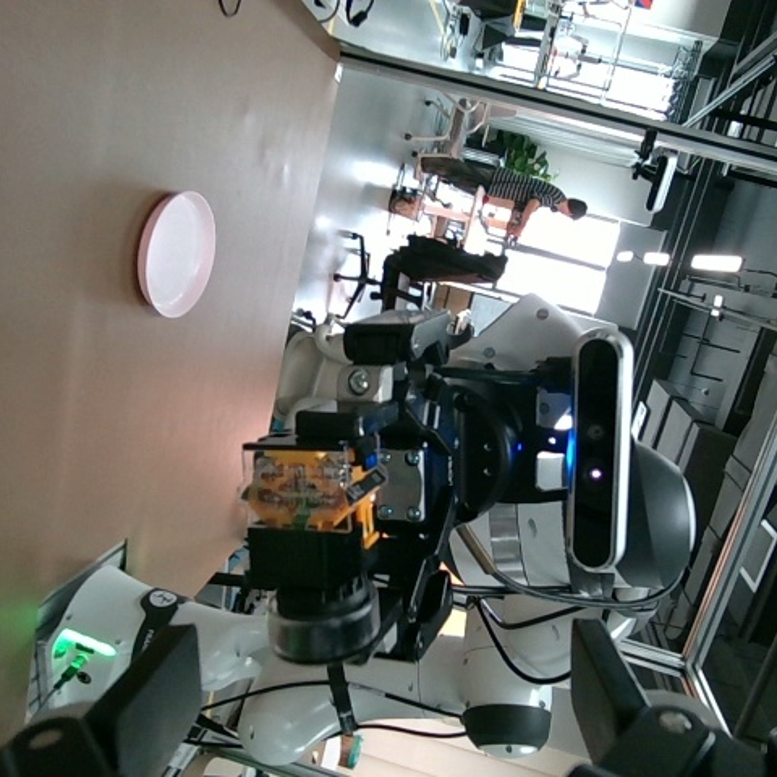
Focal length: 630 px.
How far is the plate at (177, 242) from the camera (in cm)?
93.7
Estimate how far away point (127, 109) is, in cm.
72.5
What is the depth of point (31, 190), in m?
0.617
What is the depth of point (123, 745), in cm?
11.5
